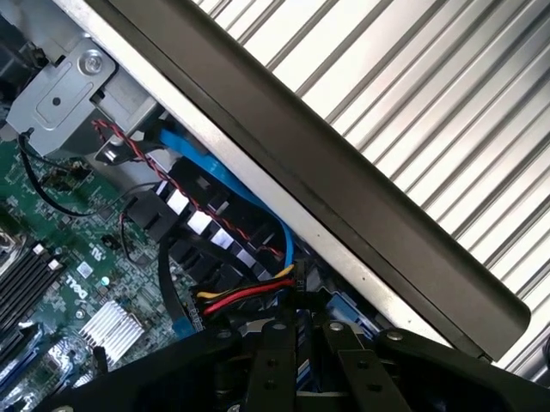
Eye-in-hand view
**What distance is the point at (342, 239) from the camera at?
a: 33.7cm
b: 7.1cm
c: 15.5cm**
c: 15.5cm

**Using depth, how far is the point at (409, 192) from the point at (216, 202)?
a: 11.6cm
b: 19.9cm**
b: 19.9cm

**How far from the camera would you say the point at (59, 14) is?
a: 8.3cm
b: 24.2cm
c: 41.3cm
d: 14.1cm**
b: 24.2cm

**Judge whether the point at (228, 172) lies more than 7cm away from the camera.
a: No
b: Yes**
b: Yes

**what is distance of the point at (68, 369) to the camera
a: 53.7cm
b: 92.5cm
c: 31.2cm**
c: 31.2cm

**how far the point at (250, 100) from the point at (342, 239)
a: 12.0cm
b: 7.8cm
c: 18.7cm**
b: 7.8cm

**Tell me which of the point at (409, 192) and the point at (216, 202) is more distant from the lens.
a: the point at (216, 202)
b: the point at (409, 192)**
b: the point at (409, 192)

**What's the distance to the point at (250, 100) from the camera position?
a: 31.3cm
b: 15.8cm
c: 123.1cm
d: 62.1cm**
b: 15.8cm

